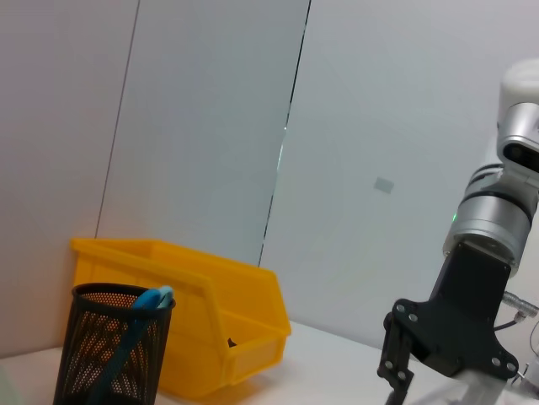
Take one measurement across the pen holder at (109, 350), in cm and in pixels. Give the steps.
Real size ≈ 7.7 cm
Edge pixels: (65, 337), (163, 355)
Apparent size = √((163 − 65)² + (355 − 337)²) = 100 px
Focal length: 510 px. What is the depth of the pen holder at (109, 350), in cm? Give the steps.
Distance = focal length × real size ÷ apparent size = 510 × 7.7 ÷ 100 = 39.3 cm
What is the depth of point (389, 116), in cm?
87.0
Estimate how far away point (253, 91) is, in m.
0.836
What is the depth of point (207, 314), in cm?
47.9
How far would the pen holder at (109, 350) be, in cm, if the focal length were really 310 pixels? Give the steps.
Distance = focal length × real size ÷ apparent size = 310 × 7.7 ÷ 100 = 23.9 cm
